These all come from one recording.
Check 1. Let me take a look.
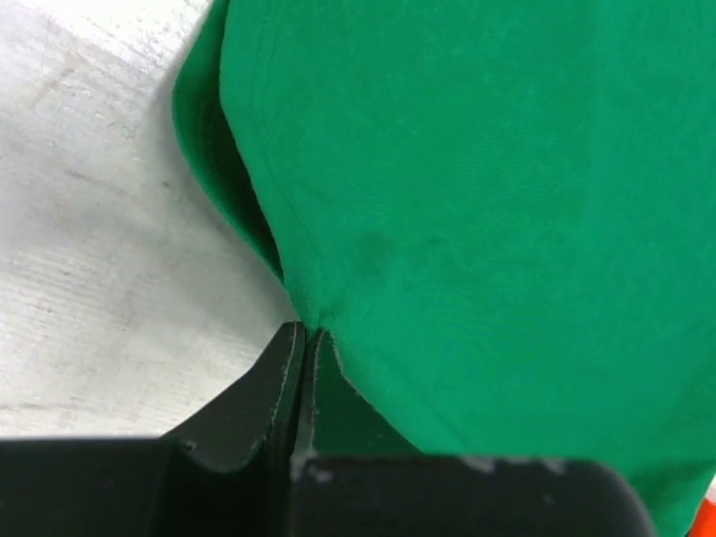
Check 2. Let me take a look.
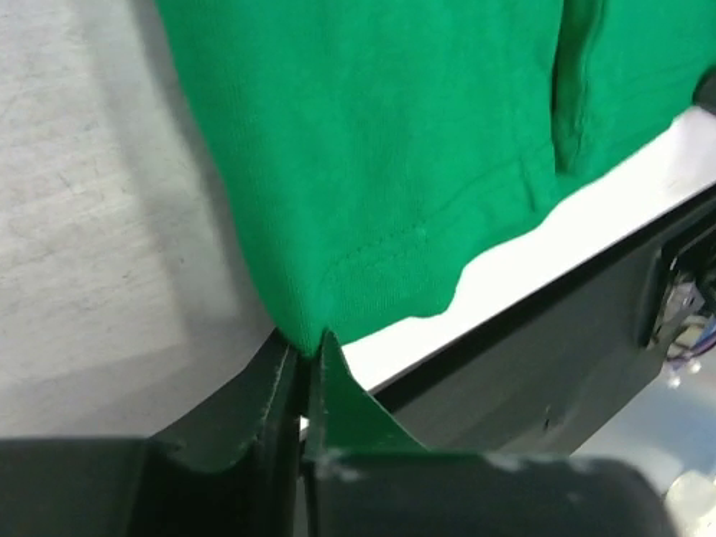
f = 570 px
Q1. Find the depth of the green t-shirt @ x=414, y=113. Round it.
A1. approximately 14 cm

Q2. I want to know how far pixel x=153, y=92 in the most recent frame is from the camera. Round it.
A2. approximately 10 cm

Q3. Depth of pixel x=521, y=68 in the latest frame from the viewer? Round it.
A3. approximately 17 cm

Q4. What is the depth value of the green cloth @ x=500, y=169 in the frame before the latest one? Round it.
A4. approximately 27 cm

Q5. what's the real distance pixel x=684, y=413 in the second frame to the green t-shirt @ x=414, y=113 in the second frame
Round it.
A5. approximately 48 cm

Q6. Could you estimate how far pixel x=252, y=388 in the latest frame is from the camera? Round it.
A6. approximately 10 cm

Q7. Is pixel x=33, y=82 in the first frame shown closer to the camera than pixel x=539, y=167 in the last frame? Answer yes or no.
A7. yes

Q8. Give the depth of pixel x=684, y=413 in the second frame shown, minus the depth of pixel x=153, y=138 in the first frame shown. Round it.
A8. 32 cm

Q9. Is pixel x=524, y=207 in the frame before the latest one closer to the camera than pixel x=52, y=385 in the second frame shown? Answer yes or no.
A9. no

